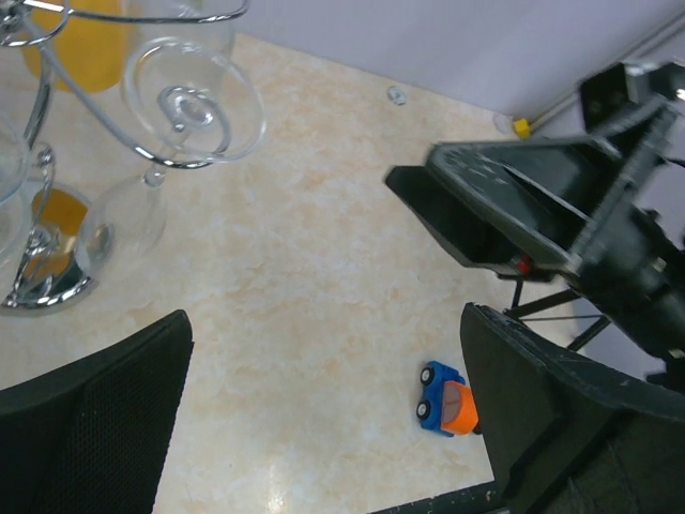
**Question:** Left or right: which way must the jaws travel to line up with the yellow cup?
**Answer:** Left

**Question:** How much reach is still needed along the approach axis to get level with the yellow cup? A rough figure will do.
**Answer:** 26 cm

